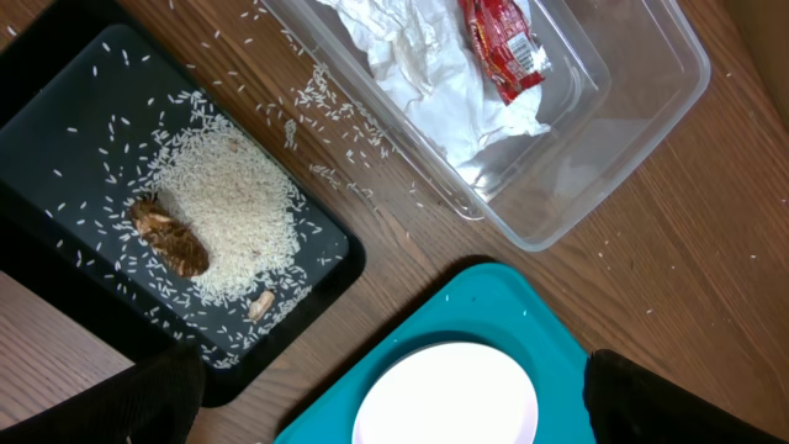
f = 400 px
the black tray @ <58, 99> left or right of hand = left
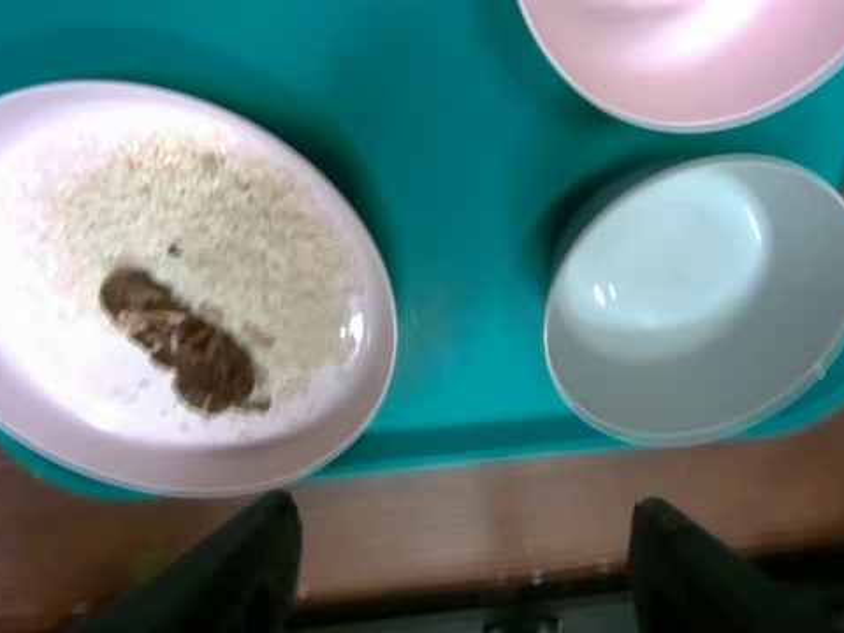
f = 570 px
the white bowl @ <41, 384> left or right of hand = left
